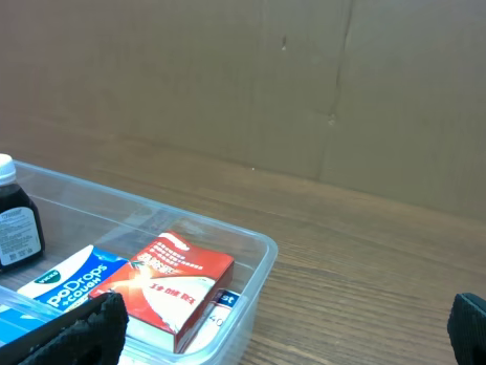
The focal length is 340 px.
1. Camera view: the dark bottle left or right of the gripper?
left
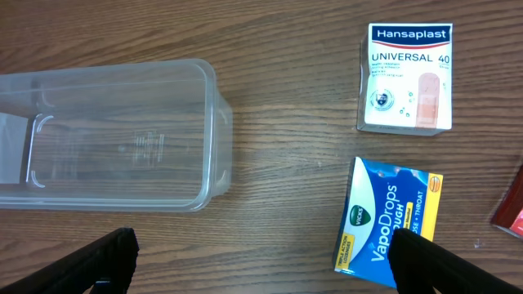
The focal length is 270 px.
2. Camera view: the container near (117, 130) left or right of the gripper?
left
